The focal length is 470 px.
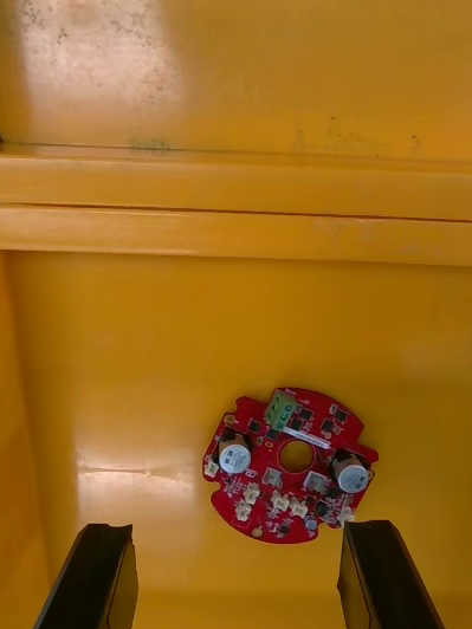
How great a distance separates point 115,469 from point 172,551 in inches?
2.63

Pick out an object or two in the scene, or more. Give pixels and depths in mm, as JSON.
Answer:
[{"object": "red circuit board", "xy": [289, 465], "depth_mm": 255}]

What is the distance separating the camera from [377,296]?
0.230 metres

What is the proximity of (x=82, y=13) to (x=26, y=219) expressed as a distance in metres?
0.100

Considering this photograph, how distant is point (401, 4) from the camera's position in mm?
191

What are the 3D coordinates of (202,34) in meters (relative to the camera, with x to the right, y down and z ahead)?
(-0.014, -0.118, 0.196)

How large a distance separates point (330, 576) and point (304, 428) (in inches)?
4.53

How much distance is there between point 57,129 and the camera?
208 mm

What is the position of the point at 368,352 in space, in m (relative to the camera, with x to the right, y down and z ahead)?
(0.069, 0.020, 0.240)

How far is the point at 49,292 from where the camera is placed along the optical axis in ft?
0.759

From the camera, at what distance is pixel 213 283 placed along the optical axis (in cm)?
22.9

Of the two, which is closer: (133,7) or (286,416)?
(133,7)

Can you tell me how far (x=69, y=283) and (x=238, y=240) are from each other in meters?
0.110

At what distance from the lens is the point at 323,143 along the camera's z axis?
0.209 m

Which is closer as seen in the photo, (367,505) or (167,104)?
(167,104)

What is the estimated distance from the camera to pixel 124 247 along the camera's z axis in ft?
0.522

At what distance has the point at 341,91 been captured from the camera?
202mm

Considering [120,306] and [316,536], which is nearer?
[120,306]
